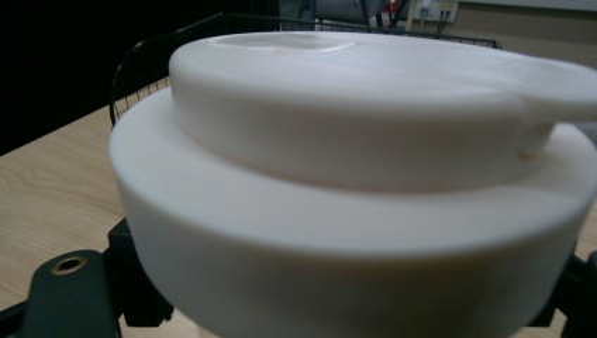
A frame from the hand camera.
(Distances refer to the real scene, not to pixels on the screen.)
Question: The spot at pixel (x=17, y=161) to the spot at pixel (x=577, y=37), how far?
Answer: 1.929m

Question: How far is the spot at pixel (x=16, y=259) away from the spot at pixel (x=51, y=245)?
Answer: 0.028m

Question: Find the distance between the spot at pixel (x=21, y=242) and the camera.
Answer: 0.304m

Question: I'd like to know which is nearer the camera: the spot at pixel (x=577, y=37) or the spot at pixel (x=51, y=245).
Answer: the spot at pixel (x=51, y=245)

